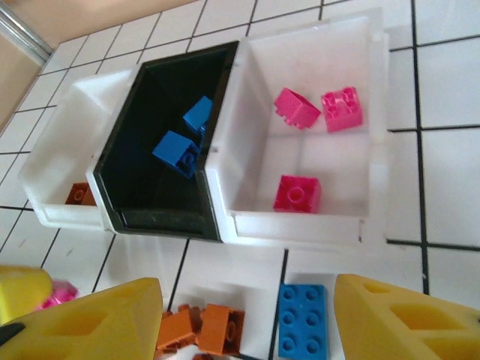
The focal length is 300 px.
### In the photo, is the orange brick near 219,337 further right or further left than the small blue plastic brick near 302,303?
left

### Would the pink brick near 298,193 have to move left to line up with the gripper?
Yes

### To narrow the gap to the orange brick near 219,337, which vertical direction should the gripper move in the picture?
down

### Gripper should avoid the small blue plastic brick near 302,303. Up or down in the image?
up

